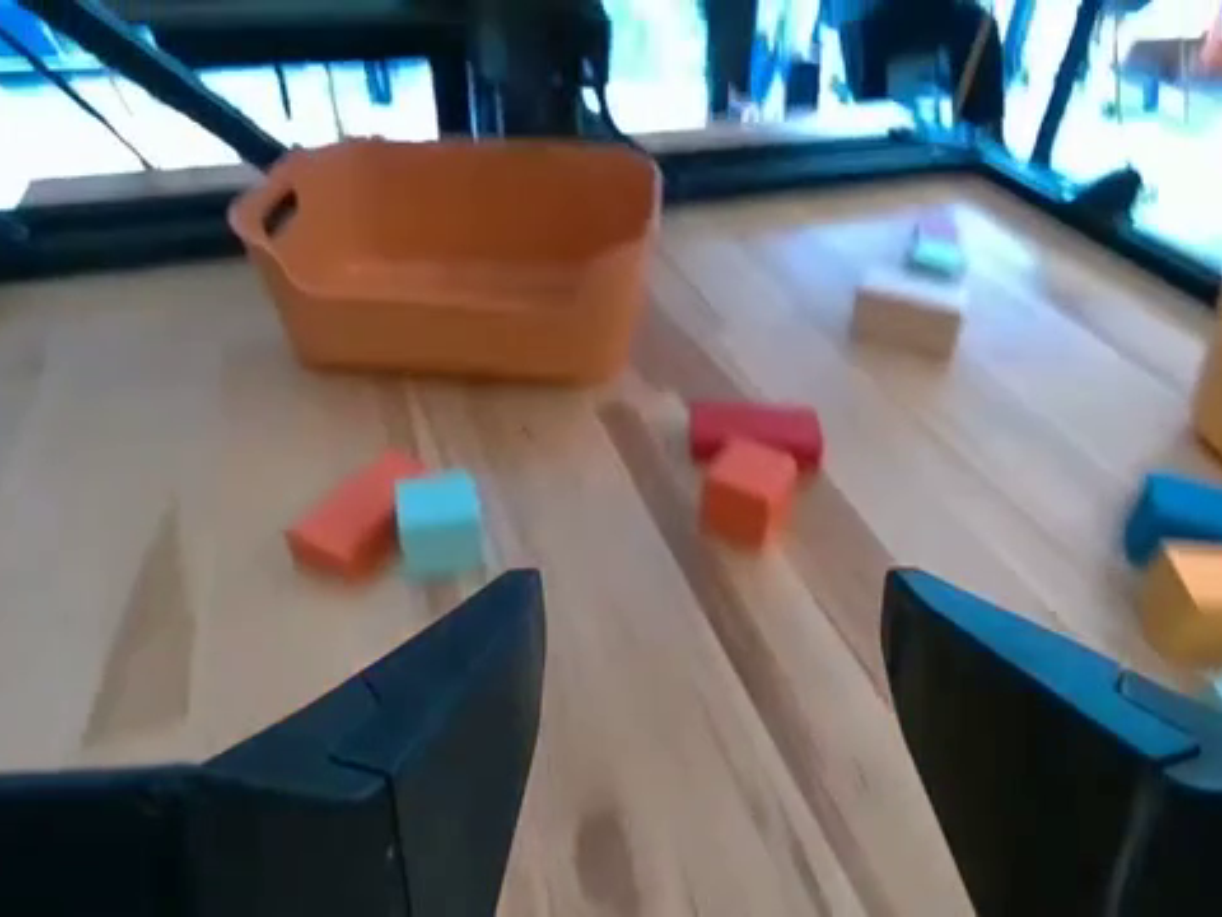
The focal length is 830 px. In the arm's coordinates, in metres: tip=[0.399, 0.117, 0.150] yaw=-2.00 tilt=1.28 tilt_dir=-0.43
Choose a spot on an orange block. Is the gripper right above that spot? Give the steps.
Orange block: pixel (342, 536)
Spot straight below the gripper: below the picture
Error right in the picture ~ -0.127 m
Error up in the picture ~ 0.162 m
Picture right, in the arm's axes = (cos(yaw), sin(yaw)) = (cos(-2.00), sin(-2.00)) = (-0.416, -0.909)
Picture up, in the arm's axes = (-sin(yaw), cos(yaw)) = (0.909, -0.416)
Move = error right * picture right + error up * picture up = -0.127 * (-0.416, -0.909) + 0.162 * (0.909, -0.416) = (0.200, 0.048) m
Target = tip + move = (0.399, 0.117) + (0.200, 0.048) = (0.599, 0.165) m
Distance to move = sqrt(0.200**2 + 0.048**2) = 0.206 m
Lined up (within 0.02 m)? 0.206 >= 0.02, so no
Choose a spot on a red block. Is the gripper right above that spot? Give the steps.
Red block: pixel (777, 424)
Spot straight below the gripper: below the picture
Error right in the picture ~ 0.052 m
Error up in the picture ~ 0.240 m
Picture right, in the arm's axes = (cos(yaw), sin(yaw)) = (cos(-2.00), sin(-2.00)) = (-0.416, -0.909)
Picture up, in the arm's axes = (-sin(yaw), cos(yaw)) = (0.909, -0.416)
Move = error right * picture right + error up * picture up = 0.052 * (-0.416, -0.909) + 0.240 * (0.909, -0.416) = (0.197, -0.147) m
Target = tip + move = (0.399, 0.117) + (0.197, -0.147) = (0.596, -0.030) m
Distance to move = sqrt(0.197**2 + (-0.147)**2) = 0.246 m
Lined up (within 0.02 m)? 0.246 >= 0.02, so no
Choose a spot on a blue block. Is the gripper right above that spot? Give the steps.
Blue block: pixel (1185, 510)
Spot straight below the gripper: below the picture
Error right in the picture ~ 0.207 m
Error up in the picture ~ 0.176 m
Picture right, in the arm's axes = (cos(yaw), sin(yaw)) = (cos(-2.00), sin(-2.00)) = (-0.416, -0.909)
Picture up, in the arm's axes = (-sin(yaw), cos(yaw)) = (0.909, -0.416)
Move = error right * picture right + error up * picture up = 0.207 * (-0.416, -0.909) + 0.176 * (0.909, -0.416) = (0.074, -0.261) m
Target = tip + move = (0.399, 0.117) + (0.074, -0.261) = (0.473, -0.144) m
Distance to move = sqrt(0.074**2 + (-0.261)**2) = 0.271 m
Lined up (within 0.02 m)? 0.271 >= 0.02, so no
